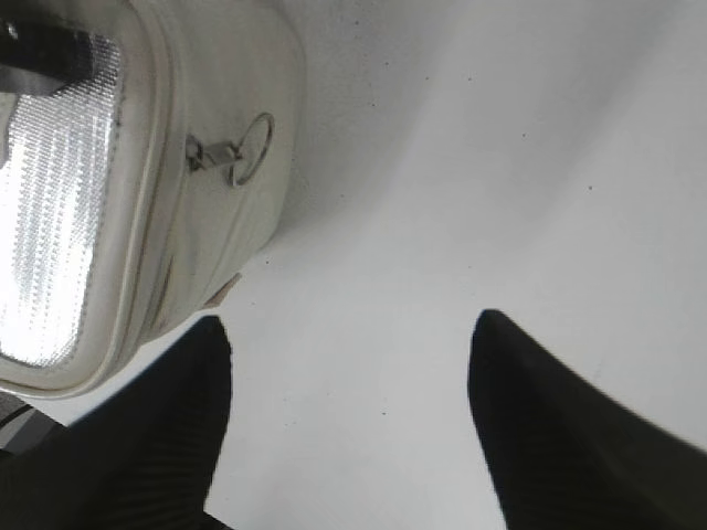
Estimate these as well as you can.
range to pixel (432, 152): 26 cm
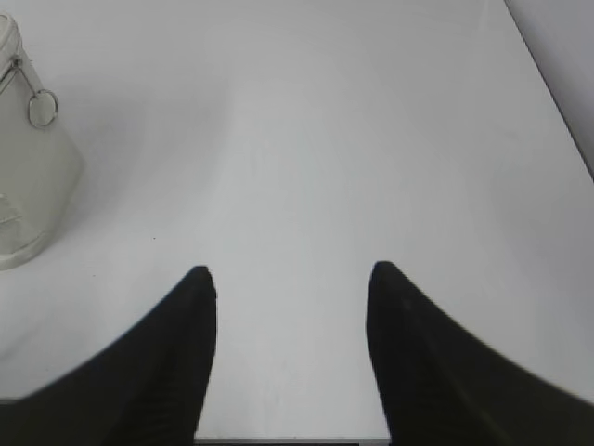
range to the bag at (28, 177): 36 cm
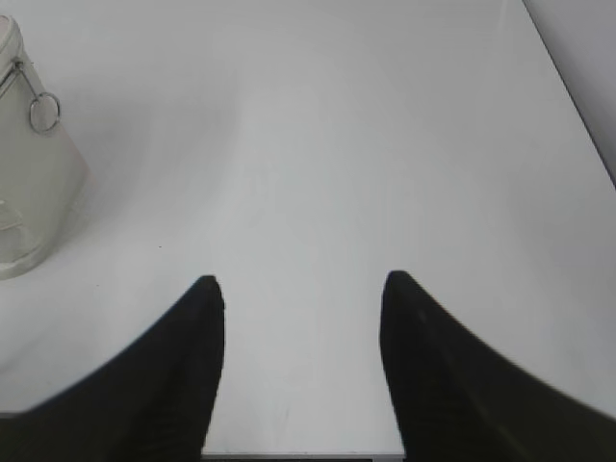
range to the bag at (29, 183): 36 cm
